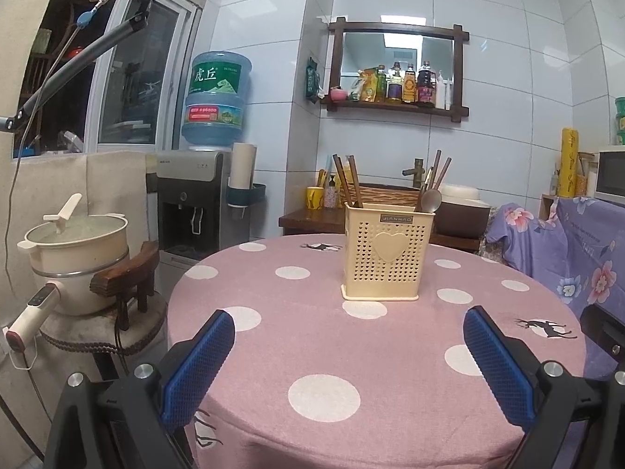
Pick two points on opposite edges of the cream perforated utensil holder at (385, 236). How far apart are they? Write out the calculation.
True size ≈ 13.1 cm
Edge pixels: (345, 251), (424, 255)
Size in pixels = √((424 − 345)² + (255 − 251)²) = 79 px
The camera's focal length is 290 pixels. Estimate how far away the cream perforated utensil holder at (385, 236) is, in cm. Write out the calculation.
Depth = focal length × true size / size in pixels = 290 × 13.1 / 79 = 48.1 cm
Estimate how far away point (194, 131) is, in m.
0.939
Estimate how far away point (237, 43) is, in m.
1.073
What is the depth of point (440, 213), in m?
1.015
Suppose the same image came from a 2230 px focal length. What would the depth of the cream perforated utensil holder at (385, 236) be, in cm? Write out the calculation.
Depth = focal length × true size / size in pixels = 2230 × 13.1 / 79 = 369.8 cm
